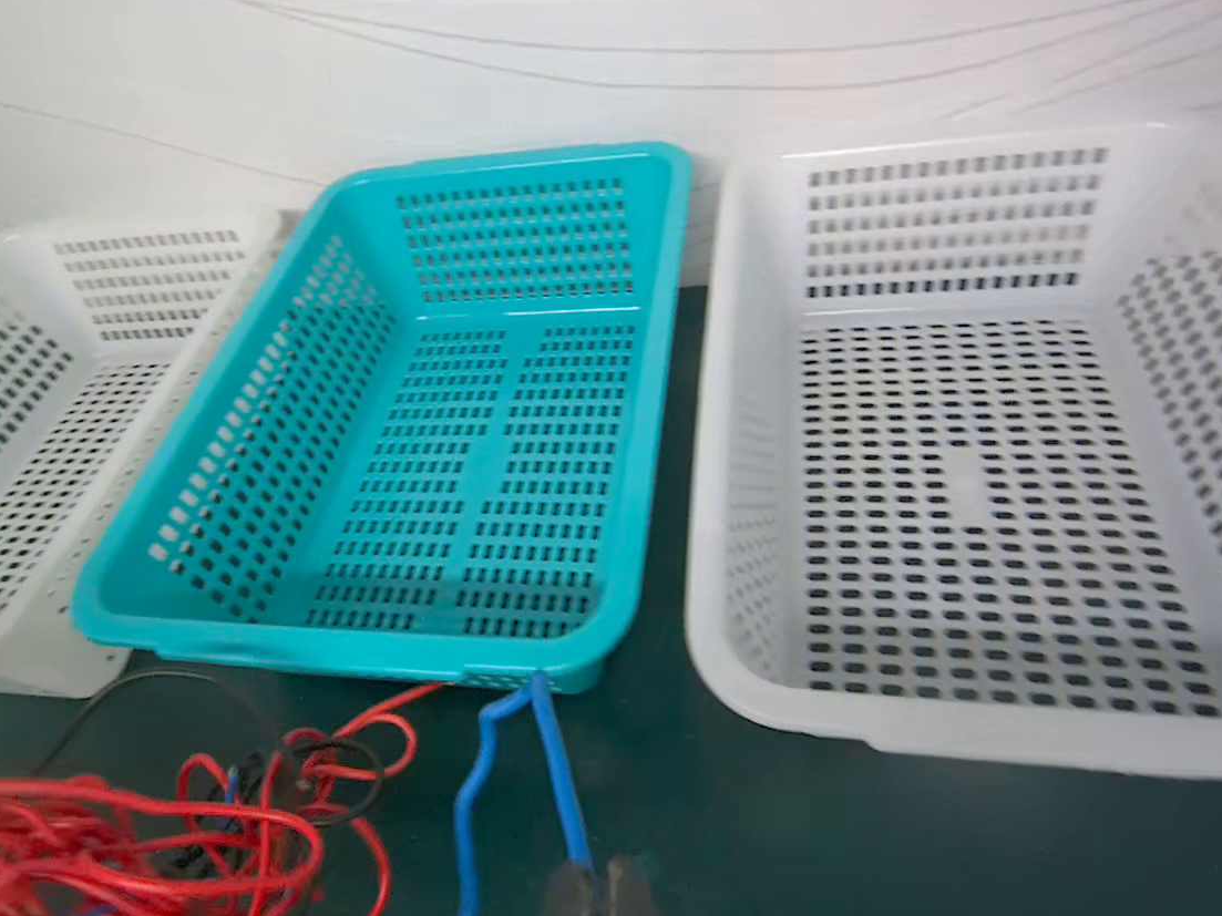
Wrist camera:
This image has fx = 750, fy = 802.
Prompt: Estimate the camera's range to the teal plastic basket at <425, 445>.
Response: 50.4 cm, roughly.

